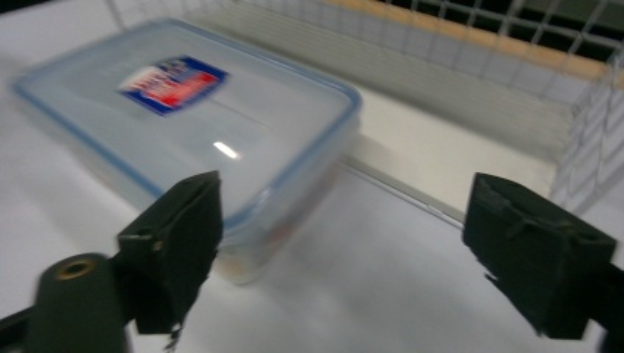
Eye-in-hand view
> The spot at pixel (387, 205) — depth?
0.217 metres.
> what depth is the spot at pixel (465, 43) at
0.362 metres.
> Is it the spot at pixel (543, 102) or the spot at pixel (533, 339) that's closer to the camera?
The spot at pixel (533, 339).
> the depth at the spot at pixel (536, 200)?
0.075 metres.
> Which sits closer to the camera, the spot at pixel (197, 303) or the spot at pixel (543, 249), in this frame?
The spot at pixel (543, 249).
